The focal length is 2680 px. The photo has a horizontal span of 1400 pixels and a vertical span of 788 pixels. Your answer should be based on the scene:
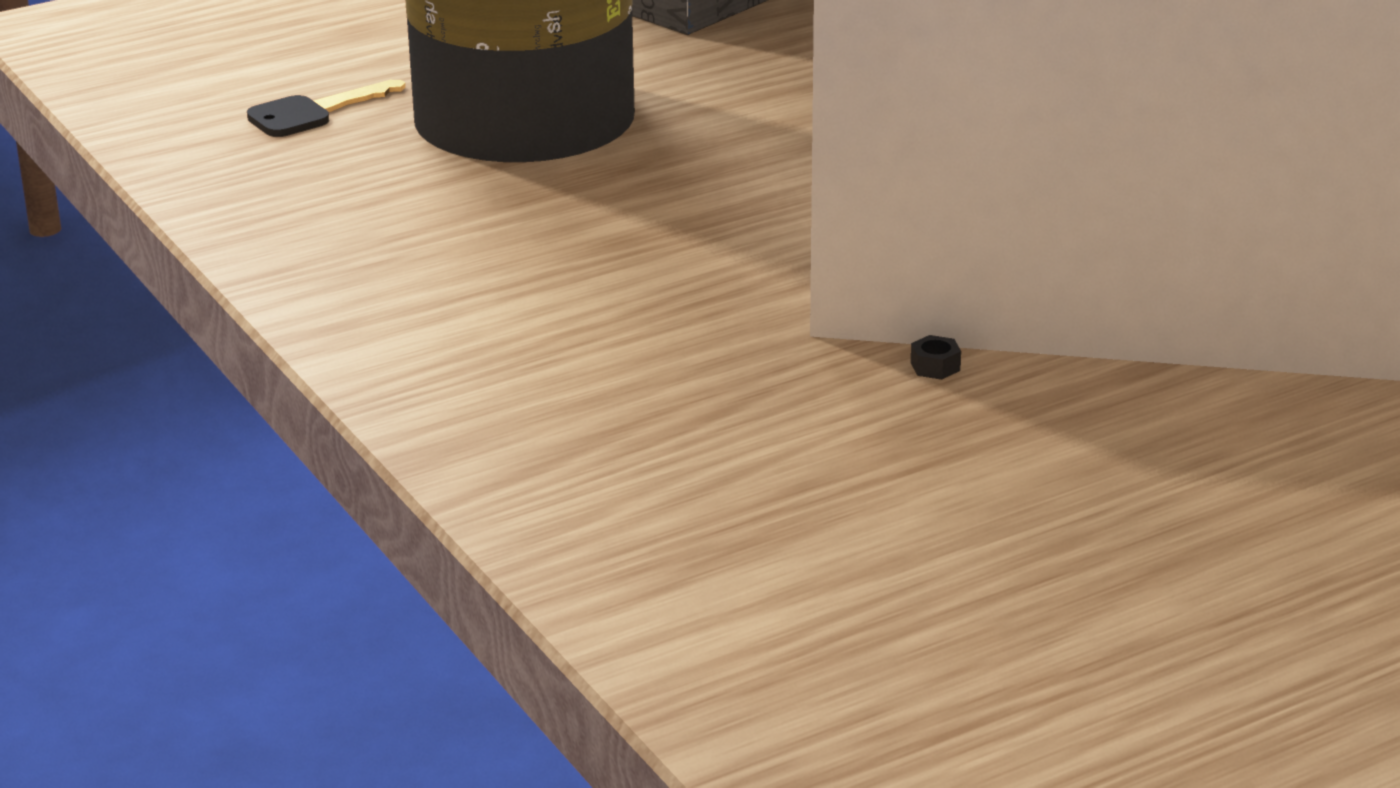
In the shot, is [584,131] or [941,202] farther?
[584,131]

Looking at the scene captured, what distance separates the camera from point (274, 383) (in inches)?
30.81

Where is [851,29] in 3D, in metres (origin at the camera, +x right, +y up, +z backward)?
(0.042, 0.100, -0.733)

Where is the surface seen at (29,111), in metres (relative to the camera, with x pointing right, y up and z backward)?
(-0.237, 0.100, -0.946)

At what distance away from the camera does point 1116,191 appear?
74.4 cm

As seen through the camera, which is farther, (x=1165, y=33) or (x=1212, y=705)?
(x=1165, y=33)

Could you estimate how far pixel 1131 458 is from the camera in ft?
2.373

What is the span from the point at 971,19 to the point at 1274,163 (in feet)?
0.302

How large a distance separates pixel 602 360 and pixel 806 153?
15.3 centimetres

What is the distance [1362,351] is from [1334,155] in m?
0.062

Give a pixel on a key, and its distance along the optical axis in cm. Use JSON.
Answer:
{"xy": [310, 111], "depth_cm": 91.9}

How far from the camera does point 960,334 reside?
77.5 centimetres

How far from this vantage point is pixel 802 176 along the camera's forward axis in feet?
2.878

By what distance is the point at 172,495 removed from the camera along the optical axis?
2.017 m

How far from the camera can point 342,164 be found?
0.889 m

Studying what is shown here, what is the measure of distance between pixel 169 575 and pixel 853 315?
1232 mm

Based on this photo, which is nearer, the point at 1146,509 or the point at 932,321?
the point at 1146,509

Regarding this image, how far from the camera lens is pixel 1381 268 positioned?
0.742 m
